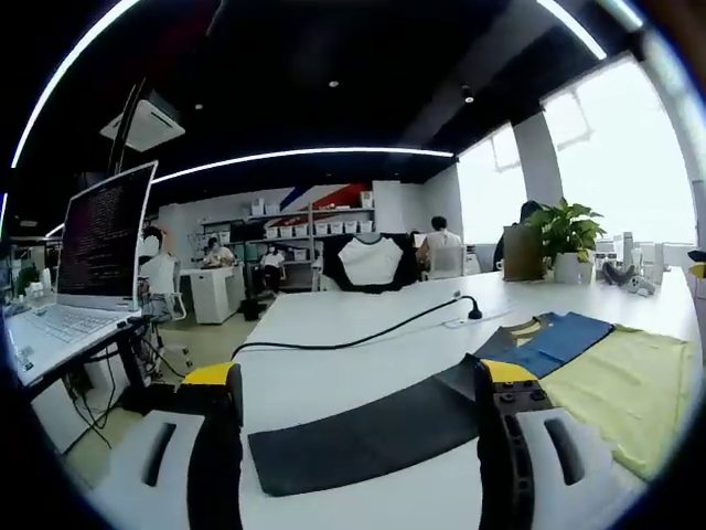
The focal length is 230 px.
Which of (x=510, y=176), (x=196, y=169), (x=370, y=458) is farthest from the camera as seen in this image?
(x=196, y=169)

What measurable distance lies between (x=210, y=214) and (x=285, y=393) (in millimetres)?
6011

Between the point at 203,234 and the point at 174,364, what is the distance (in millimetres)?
4278

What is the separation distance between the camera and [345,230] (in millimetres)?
5030

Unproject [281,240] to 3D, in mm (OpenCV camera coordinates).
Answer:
(-1745, -491, 4920)

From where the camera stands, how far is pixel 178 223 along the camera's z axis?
4633 millimetres

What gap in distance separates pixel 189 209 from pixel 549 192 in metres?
7.284

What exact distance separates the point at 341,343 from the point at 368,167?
16.268 ft

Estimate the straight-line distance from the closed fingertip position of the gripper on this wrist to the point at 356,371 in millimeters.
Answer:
234

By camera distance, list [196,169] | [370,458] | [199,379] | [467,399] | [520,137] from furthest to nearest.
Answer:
[196,169] > [520,137] > [467,399] > [370,458] > [199,379]

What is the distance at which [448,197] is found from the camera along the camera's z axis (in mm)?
4535

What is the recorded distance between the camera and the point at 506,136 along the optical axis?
8.442ft

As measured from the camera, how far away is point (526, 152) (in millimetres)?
2233

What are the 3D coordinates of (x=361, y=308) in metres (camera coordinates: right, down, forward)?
(0.002, 0.141, 0.701)

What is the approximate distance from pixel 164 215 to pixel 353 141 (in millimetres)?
5358

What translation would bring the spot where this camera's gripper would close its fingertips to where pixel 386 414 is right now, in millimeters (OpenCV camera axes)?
(31, 119, 93)

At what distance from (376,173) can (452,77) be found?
11.059 feet

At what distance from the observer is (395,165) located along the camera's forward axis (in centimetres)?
477.1

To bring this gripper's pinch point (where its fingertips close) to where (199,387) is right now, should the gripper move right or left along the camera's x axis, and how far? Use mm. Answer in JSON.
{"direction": "left", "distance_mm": 67}

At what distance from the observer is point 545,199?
2.100 meters

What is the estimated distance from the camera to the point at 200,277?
2.624m

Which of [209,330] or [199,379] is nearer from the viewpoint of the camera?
[199,379]

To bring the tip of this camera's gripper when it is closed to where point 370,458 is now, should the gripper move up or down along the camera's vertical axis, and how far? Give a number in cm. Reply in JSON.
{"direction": "down", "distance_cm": 12.5}

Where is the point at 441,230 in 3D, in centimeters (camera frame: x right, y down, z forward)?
(105.9, -41.9, 288.4)

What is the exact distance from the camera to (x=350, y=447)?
0.168m

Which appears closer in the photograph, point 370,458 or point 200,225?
point 370,458
